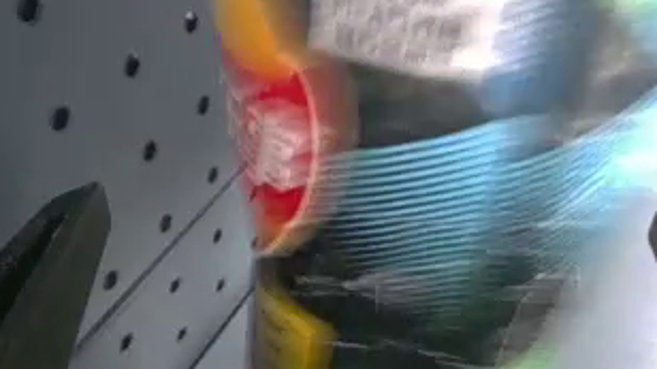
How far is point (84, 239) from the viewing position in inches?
4.41

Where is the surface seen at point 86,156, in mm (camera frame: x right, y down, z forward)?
(-55, -6, 162)

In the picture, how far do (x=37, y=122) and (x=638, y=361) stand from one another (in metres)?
0.227

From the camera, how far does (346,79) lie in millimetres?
86

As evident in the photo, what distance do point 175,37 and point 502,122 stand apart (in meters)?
0.120

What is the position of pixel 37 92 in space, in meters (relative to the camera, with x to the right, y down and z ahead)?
(-0.058, -0.018, 0.143)

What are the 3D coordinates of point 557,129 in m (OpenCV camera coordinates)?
(0.027, -0.006, 0.085)

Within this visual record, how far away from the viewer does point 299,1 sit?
0.084 m

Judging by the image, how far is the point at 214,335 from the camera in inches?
9.77

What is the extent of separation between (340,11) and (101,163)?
10.2cm

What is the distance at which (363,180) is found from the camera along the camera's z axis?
3.53 inches

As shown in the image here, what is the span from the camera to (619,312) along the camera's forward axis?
284mm

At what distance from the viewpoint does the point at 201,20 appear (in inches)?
7.62

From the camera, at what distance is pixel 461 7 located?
7.8cm

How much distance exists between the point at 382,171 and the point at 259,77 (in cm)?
2.0

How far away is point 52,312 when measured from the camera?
0.098m

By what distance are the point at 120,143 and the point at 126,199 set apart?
0.051ft

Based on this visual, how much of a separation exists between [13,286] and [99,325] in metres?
0.091
